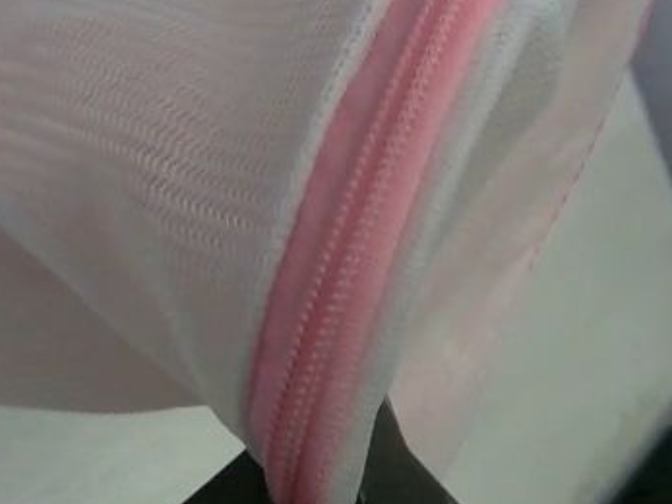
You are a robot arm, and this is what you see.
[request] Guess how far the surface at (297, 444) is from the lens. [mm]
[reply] Approx. 81 millimeters.
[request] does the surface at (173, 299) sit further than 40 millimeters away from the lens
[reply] Yes.
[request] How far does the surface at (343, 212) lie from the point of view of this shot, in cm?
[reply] Approx. 7.7 centimeters.
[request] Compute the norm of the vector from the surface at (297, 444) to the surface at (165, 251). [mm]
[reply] Approx. 27 millimeters.
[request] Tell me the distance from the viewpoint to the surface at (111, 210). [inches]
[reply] Approx. 3.7 inches.
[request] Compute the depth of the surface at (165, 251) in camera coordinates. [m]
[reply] Approx. 0.089 meters.
